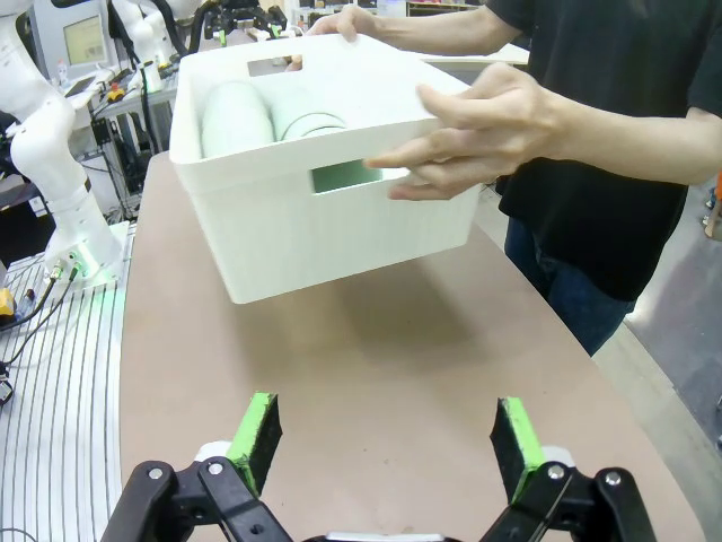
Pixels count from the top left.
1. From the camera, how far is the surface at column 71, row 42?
235.5 centimetres
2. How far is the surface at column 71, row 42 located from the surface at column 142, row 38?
150.9 centimetres
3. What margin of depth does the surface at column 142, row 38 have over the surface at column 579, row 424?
137.2 centimetres
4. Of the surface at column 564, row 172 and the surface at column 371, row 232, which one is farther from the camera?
the surface at column 564, row 172
